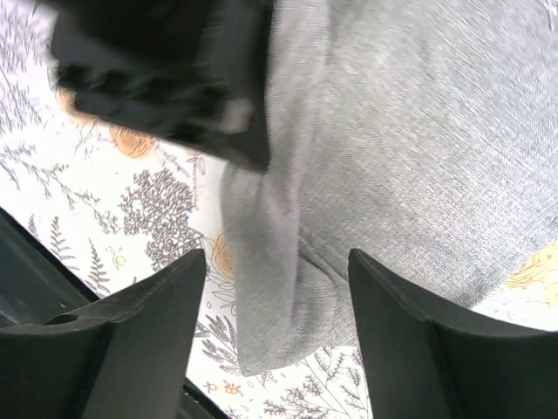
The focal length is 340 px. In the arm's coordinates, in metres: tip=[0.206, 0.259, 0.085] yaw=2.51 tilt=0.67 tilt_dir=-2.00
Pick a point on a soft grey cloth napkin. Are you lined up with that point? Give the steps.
Soft grey cloth napkin: at (413, 108)
Spot straight below the gripper: (295, 221)
Offset right in the image ≈ 0.066 m
Offset up in the image ≈ 0.067 m
Image right, in the arm's axes = (cos(yaw), sin(yaw)) = (cos(2.51), sin(2.51)) = (-0.807, 0.590)
Image up, in the arm's axes = (-sin(yaw), cos(yaw)) = (-0.590, -0.807)
Move = offset right × image right + offset up × image up = 0.066 × (-0.807, 0.590) + 0.067 × (-0.590, -0.807) = (-0.093, -0.015) m
New position = tip + move = (0.206, 0.259) + (-0.093, -0.015) = (0.113, 0.244) m
Length of the move = √((-0.093)² + (-0.015)²) = 0.094 m
Lined up (within 0.02 m)? 0.094 ≥ 0.02, so no
